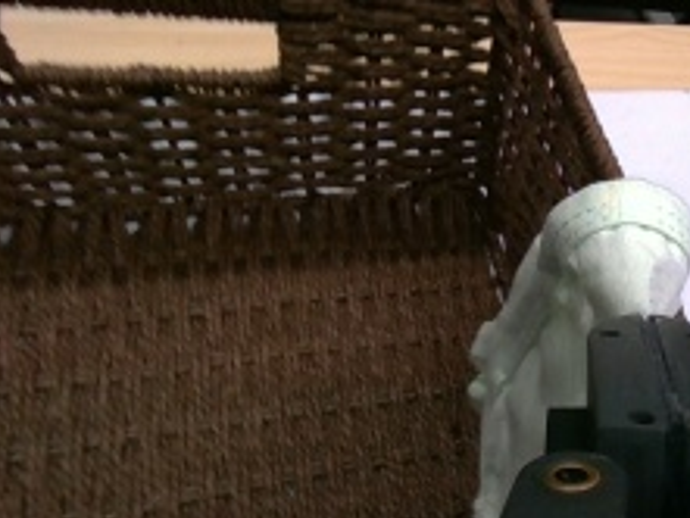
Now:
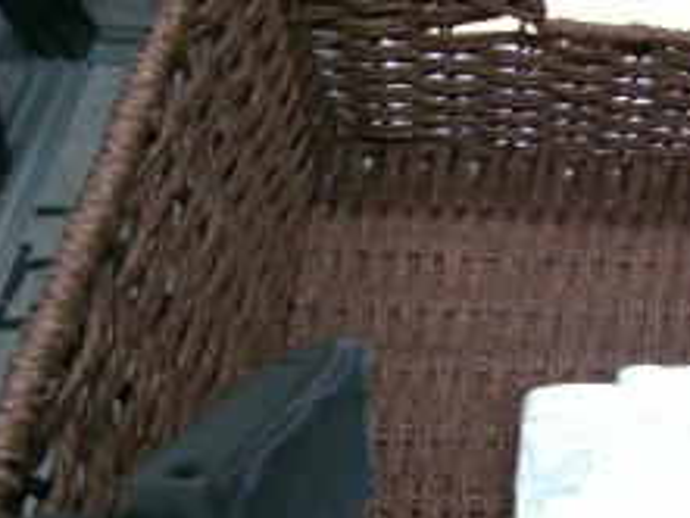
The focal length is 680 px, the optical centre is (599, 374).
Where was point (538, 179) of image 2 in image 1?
[90, 238]
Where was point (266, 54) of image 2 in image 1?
out of view
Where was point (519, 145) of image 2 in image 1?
[62, 203]
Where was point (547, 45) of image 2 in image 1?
[36, 93]
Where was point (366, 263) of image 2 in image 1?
out of view
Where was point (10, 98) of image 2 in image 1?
out of view
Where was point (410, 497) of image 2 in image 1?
out of view
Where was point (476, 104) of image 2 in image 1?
out of view
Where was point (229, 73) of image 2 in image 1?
out of view
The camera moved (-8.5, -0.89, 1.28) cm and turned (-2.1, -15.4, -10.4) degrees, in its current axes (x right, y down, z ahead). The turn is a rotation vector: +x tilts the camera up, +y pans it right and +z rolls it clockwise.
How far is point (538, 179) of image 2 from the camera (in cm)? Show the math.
Match in image 1: (90, 238)
Lens distortion: small
Without the rotation = (90, 238) rotated by (2.1, 15.4, 10.4) degrees = (357, 169)
Disparity in x = 357 - 538 = -181 px
Pixels from centre = 357 - 599 = -242 px
Depth = (focal length * move right - pixels from centre * move ahead) / disparity = (680 * (-8.5) - (-242) * 1.28) / (-181) = (-5780 - (-309.76)) / (-181) = -5470.24 / (-181) = 30.2 cm
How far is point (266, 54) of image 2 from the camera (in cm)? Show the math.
Match in image 1: out of view, so can't triangulate
Depth ≈ 21.3 cm
